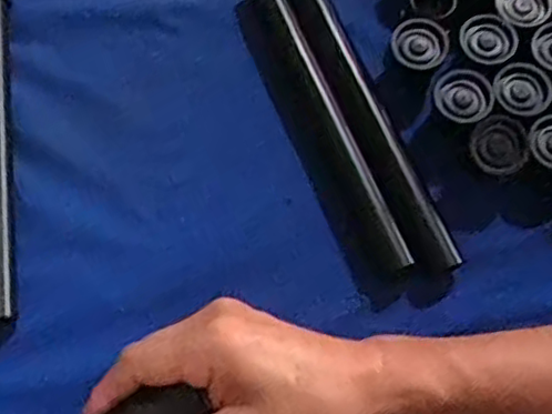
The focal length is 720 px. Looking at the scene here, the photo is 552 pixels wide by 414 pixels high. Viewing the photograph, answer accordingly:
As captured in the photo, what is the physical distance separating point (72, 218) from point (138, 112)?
8.0 cm

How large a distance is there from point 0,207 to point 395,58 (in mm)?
256

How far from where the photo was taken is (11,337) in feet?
1.37

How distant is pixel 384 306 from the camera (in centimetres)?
42.8

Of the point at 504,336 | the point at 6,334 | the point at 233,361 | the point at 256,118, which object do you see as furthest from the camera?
the point at 256,118

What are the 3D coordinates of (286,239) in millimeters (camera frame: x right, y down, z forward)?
(6, 20, 438)

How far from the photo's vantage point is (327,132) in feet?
1.45

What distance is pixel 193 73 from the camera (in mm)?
470

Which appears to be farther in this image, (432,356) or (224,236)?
(224,236)

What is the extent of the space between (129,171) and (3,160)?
0.08 m

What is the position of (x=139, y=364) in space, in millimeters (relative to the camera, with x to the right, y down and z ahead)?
(-65, 74, 339)

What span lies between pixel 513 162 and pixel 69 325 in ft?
0.90

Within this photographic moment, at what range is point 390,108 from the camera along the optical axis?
435mm

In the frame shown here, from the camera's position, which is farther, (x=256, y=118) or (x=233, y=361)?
(x=256, y=118)

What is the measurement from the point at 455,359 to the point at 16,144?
292mm

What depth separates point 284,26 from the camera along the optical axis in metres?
0.46

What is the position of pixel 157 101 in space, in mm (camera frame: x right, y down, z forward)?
(-77, -69, 465)

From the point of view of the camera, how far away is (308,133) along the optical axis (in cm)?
44.7

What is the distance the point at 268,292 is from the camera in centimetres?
43.6

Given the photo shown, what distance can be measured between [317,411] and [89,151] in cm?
22.3

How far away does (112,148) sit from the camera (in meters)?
0.46

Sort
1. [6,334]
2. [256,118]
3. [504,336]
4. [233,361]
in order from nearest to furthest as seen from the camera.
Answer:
[233,361] → [504,336] → [6,334] → [256,118]

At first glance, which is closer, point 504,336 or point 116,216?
point 504,336
